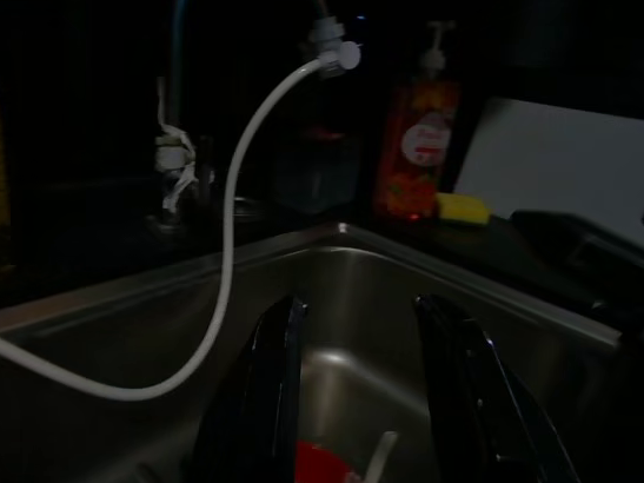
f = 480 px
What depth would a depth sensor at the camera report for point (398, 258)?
63.5 cm.
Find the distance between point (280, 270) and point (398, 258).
16.0 cm.
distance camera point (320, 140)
62.6 cm.
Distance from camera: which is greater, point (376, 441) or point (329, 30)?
Point (376, 441).
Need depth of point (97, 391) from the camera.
38.3 cm.
